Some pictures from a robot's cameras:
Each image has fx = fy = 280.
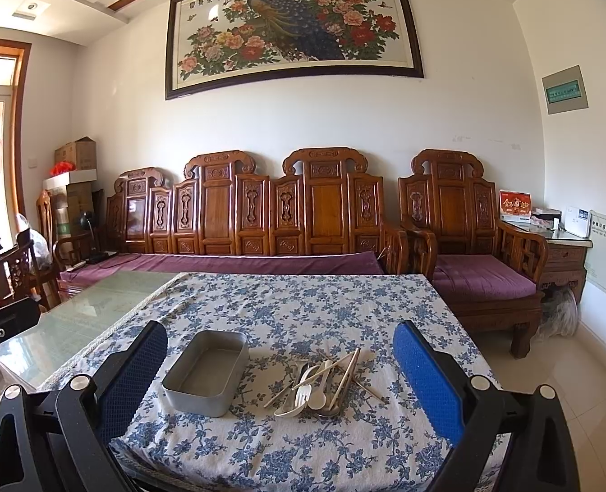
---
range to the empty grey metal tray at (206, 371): 0.52 meters.
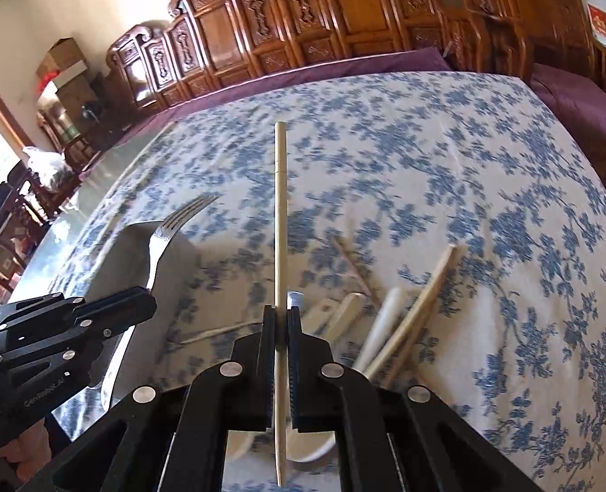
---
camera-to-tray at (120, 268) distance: 0.32 meters.
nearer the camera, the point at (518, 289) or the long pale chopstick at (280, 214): The long pale chopstick at (280, 214).
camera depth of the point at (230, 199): 0.37 meters.
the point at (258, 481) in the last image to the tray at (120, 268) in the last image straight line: 0.31 meters.
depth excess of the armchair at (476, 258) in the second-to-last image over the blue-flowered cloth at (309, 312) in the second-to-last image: 0.65 meters.
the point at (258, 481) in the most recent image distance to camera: 0.15 meters.
